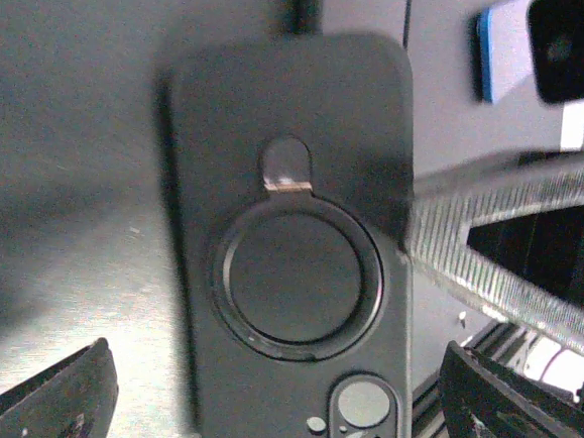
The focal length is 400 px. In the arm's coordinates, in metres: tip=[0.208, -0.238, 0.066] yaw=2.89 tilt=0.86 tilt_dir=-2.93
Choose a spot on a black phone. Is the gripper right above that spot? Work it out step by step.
Black phone: at (562, 16)
Going straight down, the gripper lands at: (158, 315)
Offset right in the image ≈ 0.111 m
Offset up in the image ≈ 0.105 m
Image right, in the arm's axes = (cos(yaw), sin(yaw)) = (cos(2.89), sin(2.89)) = (-0.969, 0.249)
Image up, in the arm's axes = (-sin(yaw), cos(yaw)) = (-0.249, -0.969)
Move = offset right × image right + offset up × image up = 0.111 × (-0.969, 0.249) + 0.105 × (-0.249, -0.969) = (-0.134, -0.074) m
New position = tip + move = (0.208, -0.238) + (-0.134, -0.074) = (0.074, -0.312) m
Distance to move = √((-0.134)² + (-0.074)²) = 0.153 m
Lined up (within 0.02 m)? 0.153 ≥ 0.02, so no
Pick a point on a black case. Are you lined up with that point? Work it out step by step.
Black case: at (333, 94)
Going straight down, the gripper lands at: (158, 315)
Offset right in the image ≈ 0.030 m
Offset up in the image ≈ 0.071 m
Image right, in the arm's axes = (cos(yaw), sin(yaw)) = (cos(2.89), sin(2.89)) = (-0.969, 0.249)
Image up, in the arm's axes = (-sin(yaw), cos(yaw)) = (-0.249, -0.969)
Move = offset right × image right + offset up × image up = 0.030 × (-0.969, 0.249) + 0.071 × (-0.249, -0.969) = (-0.047, -0.061) m
New position = tip + move = (0.208, -0.238) + (-0.047, -0.061) = (0.161, -0.299) m
Distance to move = √((-0.047)² + (-0.061)²) = 0.077 m
Lined up (within 0.02 m)? 0.077 ≥ 0.02, so no
